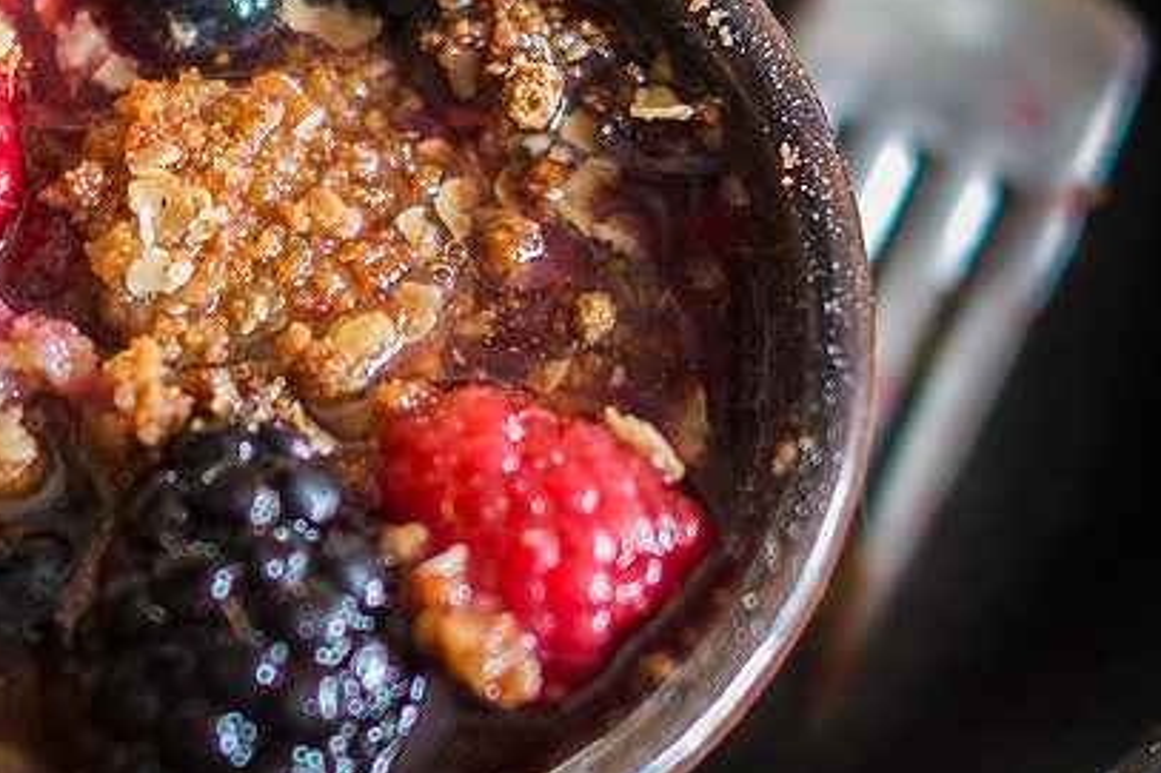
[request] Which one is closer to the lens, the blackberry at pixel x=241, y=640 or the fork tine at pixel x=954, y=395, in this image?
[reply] The blackberry.
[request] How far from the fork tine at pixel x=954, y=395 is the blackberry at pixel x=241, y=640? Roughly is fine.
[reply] 3 in.
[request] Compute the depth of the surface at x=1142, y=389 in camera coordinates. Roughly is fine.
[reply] 12 in.
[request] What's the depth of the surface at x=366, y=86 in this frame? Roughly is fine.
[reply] 10 in.
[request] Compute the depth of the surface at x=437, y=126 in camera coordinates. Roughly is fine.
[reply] 10 in.
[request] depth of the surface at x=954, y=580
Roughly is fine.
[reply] 12 in.
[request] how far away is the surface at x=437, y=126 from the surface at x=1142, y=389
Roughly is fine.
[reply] 3 in.
